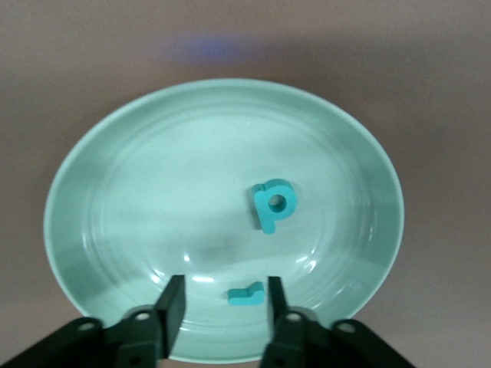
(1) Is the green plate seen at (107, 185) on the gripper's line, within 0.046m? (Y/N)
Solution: N.
